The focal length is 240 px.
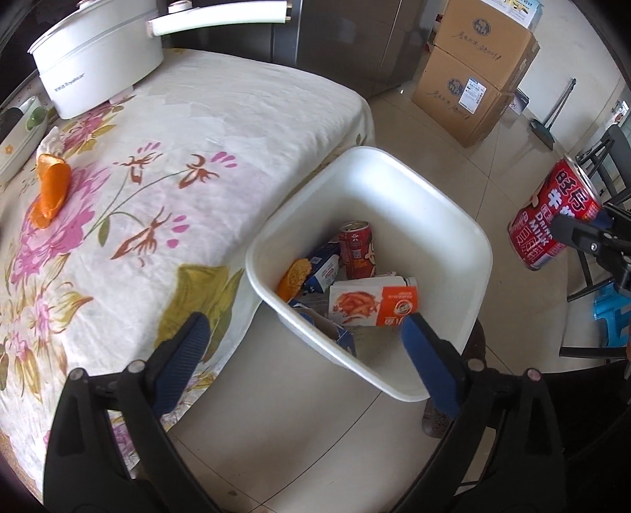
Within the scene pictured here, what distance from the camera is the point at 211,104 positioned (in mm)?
215

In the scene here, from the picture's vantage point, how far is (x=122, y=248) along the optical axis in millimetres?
137

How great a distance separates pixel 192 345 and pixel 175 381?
1.9cm

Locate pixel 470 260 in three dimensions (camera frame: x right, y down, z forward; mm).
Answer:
(211, 16, 257)

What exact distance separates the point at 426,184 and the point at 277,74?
0.23 meters

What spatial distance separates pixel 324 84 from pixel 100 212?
0.28 m

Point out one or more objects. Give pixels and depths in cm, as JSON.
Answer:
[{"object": "bin", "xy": [434, 205], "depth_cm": 26.5}]

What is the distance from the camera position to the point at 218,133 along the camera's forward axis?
0.631 ft

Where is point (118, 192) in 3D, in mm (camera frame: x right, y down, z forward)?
(-158, -48, 158)

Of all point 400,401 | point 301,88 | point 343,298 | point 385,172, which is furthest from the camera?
point 400,401

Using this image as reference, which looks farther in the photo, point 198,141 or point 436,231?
point 436,231

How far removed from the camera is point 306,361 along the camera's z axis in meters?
0.40

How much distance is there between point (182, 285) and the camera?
0.14m

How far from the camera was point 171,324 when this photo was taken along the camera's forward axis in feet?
0.44

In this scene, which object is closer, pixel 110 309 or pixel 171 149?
pixel 110 309

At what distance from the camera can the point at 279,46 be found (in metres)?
0.35

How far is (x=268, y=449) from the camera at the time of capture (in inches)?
12.74

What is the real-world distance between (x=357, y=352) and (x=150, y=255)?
36.1 cm
